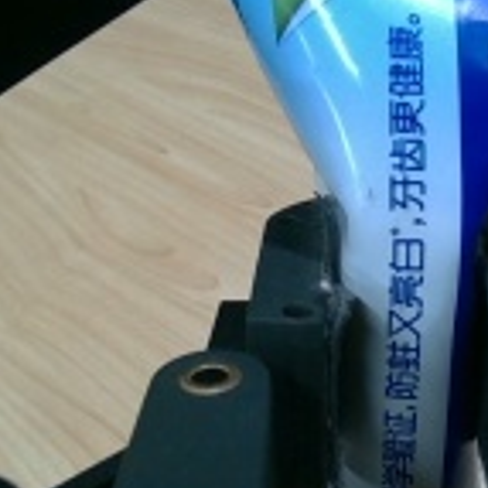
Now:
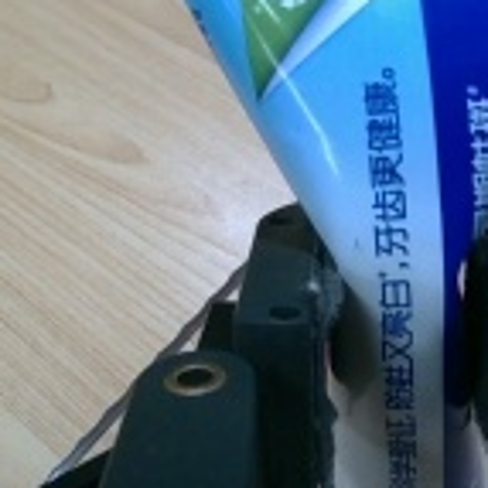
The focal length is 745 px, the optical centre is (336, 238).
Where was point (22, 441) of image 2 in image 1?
out of view
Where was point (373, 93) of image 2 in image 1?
moved
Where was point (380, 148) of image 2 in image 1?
moved
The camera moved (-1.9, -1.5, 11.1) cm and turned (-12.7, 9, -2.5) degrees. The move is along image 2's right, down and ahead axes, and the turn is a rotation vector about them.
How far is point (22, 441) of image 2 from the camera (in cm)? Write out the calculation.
Match in image 1: out of view, so can't triangulate
Depth by eye ≈ 22.5 cm
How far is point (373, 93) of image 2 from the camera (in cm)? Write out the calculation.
Match in image 1: it moved, so can't triangulate
Depth by eye ≈ 7.4 cm
